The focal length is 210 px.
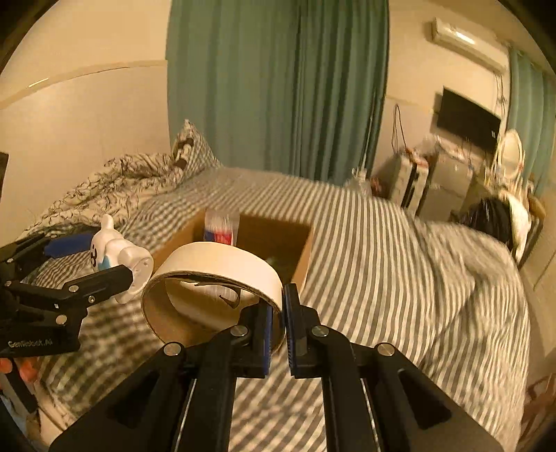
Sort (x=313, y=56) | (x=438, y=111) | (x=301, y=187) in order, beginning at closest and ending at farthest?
(x=301, y=187), (x=438, y=111), (x=313, y=56)

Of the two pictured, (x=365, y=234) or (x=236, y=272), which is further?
(x=365, y=234)

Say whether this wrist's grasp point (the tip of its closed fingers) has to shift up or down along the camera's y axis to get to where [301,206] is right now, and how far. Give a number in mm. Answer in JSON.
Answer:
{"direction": "up", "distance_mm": 113}

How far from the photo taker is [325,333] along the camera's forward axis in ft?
0.26

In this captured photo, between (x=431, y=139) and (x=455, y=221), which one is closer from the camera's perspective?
(x=455, y=221)

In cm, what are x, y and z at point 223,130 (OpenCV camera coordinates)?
(-34.4, -64.4, 121.6)

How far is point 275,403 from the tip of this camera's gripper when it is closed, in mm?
209

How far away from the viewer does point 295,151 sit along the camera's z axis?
2303 mm

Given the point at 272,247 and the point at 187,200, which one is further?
the point at 187,200

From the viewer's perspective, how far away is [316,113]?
2.00 meters

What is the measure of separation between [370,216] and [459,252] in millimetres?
293

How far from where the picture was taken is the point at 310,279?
407mm

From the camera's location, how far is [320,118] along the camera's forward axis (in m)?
2.03

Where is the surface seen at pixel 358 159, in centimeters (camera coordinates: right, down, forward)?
(86.5, -78.4, 209.2)

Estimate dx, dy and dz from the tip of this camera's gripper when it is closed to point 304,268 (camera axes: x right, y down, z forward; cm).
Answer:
(4.0, 1.9, 19.9)

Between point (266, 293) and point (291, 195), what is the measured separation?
0.57 metres

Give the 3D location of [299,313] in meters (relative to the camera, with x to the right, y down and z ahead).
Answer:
(0.010, 0.038, 0.096)

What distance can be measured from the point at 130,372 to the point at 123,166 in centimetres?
66.9

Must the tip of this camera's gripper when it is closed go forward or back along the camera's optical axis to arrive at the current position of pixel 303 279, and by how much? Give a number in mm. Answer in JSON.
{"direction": "forward", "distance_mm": 203}

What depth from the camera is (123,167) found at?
0.59 meters

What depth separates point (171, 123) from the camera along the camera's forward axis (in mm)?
814

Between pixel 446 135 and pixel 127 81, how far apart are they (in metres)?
2.43

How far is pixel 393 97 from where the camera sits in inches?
61.39

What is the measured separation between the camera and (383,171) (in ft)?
6.52

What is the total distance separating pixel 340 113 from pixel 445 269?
203.7cm

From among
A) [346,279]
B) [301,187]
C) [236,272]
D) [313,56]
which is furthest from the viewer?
[313,56]

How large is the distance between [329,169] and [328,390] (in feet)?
8.06
